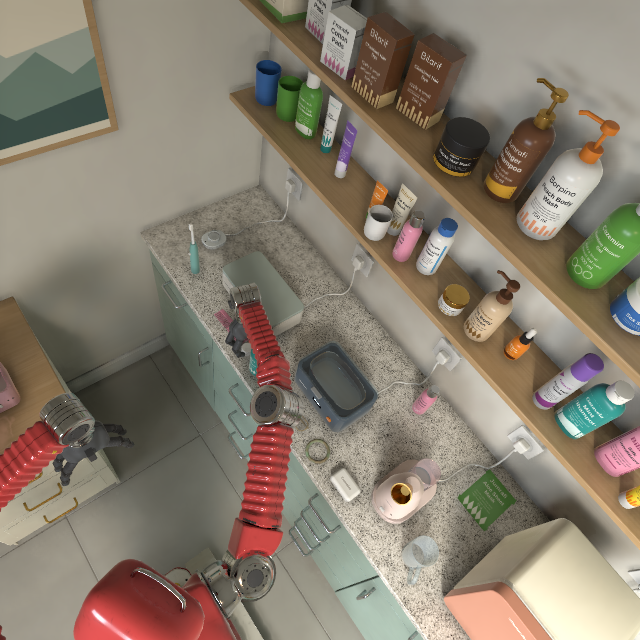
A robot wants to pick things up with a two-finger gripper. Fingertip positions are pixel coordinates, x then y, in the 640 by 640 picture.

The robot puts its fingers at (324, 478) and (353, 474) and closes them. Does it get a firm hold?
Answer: Yes

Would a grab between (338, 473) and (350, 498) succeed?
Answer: No

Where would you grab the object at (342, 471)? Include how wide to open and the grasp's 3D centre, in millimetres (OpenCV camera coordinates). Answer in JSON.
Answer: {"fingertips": [[333, 493], [353, 476]], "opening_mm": 75, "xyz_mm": [67, 461, 1422]}

